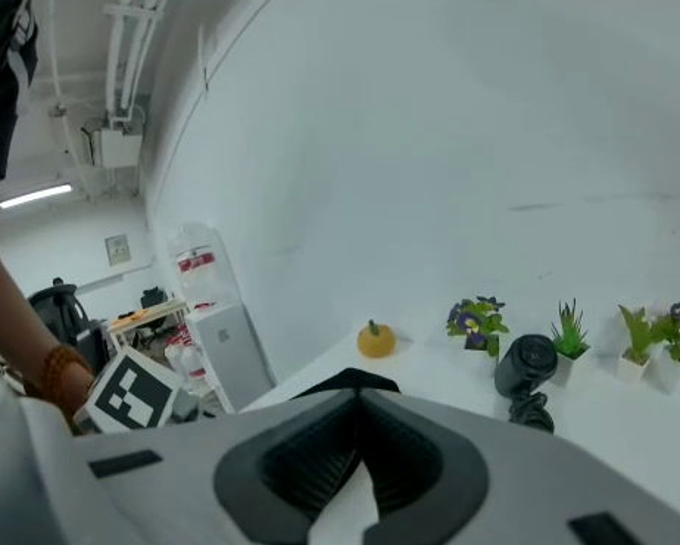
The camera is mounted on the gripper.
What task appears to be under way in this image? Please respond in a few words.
Possibly handling tabletop objects with a gripper
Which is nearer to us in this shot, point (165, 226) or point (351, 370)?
point (351, 370)
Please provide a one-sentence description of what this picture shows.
A wide-angle view past a pair of dark gripper fingers shows a white surface holding a small orange pumpkin-like object, several potted plants and a black cylindrical object, with a person's arm and a cluttered room to the left.
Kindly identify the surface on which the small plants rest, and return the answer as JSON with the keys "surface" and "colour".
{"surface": "flat tabletop or shelf", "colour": "white"}
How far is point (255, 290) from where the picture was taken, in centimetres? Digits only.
109.1
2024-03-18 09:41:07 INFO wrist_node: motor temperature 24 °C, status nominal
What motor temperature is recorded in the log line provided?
The recorded motor temperature is 24 °C.
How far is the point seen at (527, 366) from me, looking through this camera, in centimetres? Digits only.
22.7
